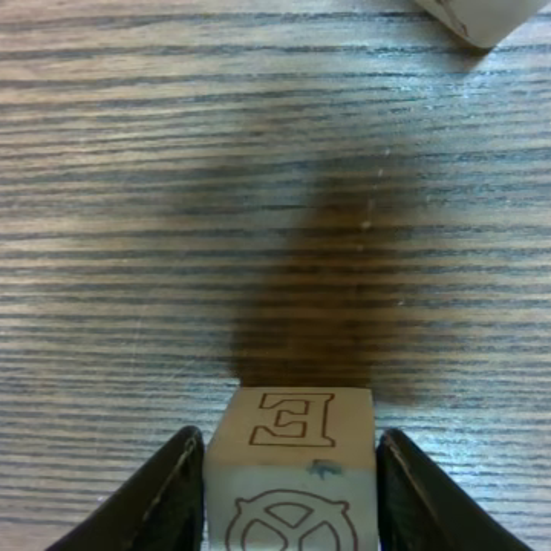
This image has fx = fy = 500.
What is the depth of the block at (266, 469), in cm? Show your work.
Real span: about 2.9 cm
Opposite edges: (204, 469), (374, 469)
Apparent span = 374 - 204 = 170 px
Depth = focal length * real span / apparent span = 500 * 2.9 / 170 = 8.5 cm
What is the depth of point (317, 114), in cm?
10.0
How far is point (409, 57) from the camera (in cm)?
9.5
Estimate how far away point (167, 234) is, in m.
0.109
